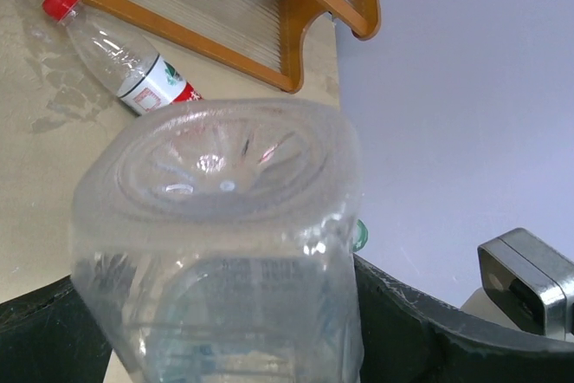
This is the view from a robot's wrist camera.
Before grasping, the arm should get the red-labelled bottle at (125, 61) into the image centre. Should the camera yaw left or right?
Left
After flipping this image so left swaps with right, is the red-labelled bottle at (125, 61) on the left or right?
Right
Which half of the frame is the worse place to drop a tool that must not touch the red cap at (55, 4), left or right?
Left
